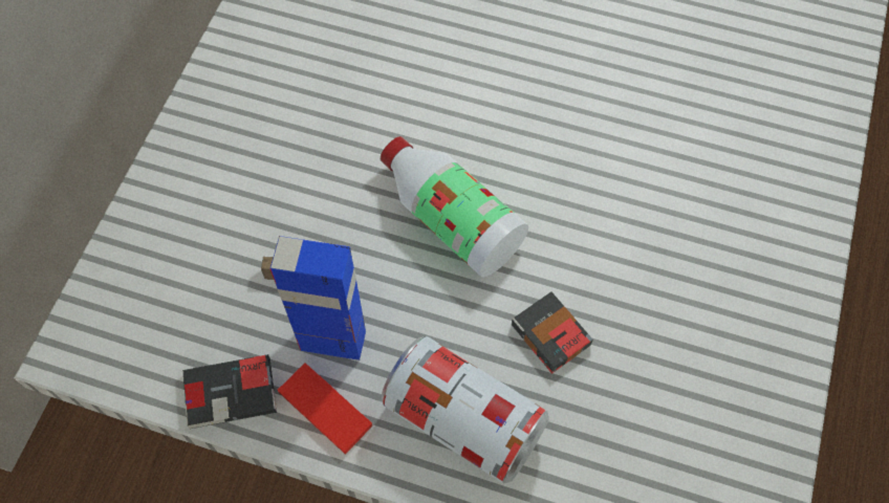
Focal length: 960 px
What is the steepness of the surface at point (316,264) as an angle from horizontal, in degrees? 0 deg.
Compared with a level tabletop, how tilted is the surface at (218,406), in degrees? 0 deg.
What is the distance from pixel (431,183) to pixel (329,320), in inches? 6.3 in.
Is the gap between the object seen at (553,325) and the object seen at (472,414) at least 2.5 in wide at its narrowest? No.
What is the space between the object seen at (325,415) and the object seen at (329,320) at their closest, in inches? 0.5 in.
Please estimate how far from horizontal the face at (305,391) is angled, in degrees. 0 deg.
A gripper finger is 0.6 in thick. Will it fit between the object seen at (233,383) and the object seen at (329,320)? Yes.
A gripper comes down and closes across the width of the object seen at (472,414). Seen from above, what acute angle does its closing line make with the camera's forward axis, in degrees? 33 deg.
